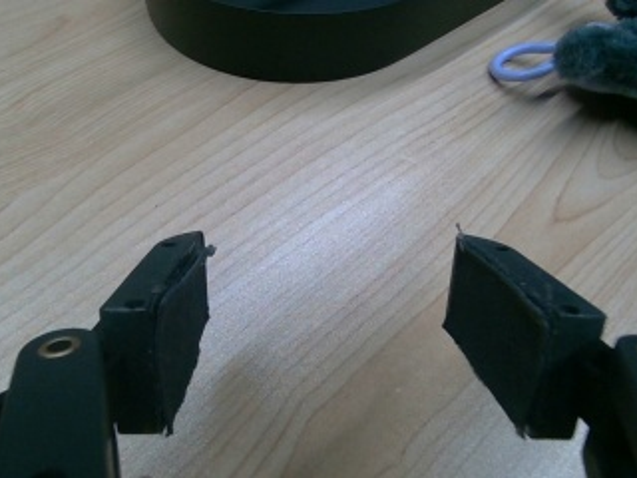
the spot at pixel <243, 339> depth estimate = 5 inches
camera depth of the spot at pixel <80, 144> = 6 inches
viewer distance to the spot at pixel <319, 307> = 5 inches
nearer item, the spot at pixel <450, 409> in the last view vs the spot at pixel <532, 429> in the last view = the spot at pixel <532, 429> in the last view
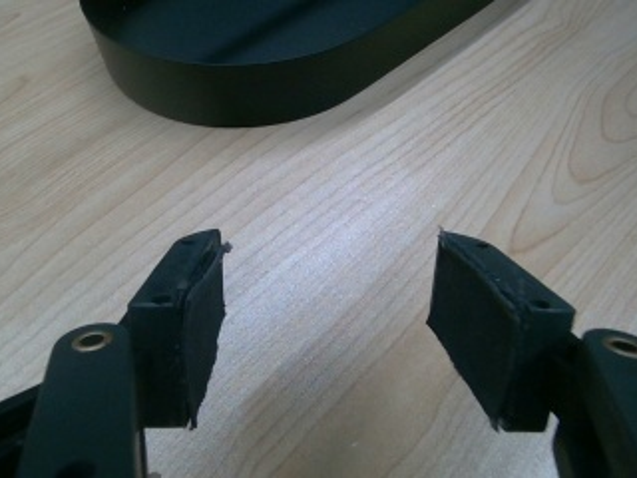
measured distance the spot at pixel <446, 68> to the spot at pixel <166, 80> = 5 inches
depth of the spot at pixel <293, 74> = 7 inches
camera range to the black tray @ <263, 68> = 6 inches
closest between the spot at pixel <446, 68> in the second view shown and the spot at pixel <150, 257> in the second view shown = the spot at pixel <150, 257> in the second view shown
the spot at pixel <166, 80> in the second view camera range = 7 inches
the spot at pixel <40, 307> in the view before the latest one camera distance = 5 inches
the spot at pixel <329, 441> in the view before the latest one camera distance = 4 inches
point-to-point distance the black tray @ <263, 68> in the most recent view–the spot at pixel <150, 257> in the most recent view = 3 inches
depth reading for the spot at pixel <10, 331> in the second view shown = 5 inches
